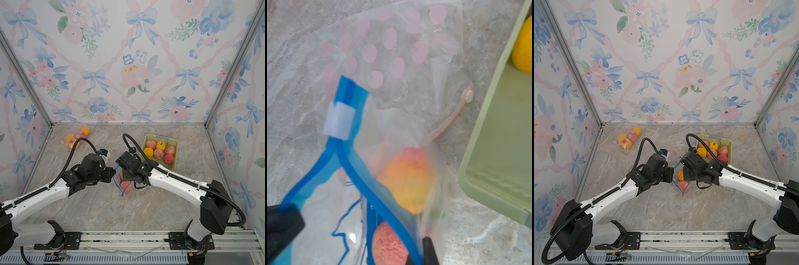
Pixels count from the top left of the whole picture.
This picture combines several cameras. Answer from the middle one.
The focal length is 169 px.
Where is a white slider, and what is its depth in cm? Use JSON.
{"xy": [339, 121], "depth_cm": 8.3}
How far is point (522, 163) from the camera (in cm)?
22.5
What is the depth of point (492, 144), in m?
0.23
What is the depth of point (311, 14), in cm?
28.4
